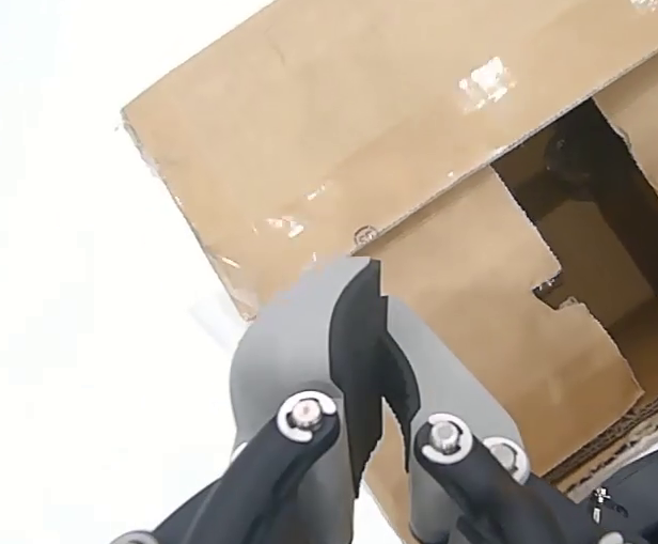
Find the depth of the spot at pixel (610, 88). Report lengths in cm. roughly 23.7 cm
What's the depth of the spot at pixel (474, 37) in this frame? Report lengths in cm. roughly 21.4 cm
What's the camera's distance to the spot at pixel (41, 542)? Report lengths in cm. roughly 38.7 cm
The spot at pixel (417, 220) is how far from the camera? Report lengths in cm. roughly 21.1 cm
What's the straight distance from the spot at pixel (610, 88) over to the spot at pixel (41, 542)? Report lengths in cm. roughly 48.5 cm
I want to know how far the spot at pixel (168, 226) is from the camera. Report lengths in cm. roughly 40.4 cm
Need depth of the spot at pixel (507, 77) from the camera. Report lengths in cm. roughly 20.8 cm
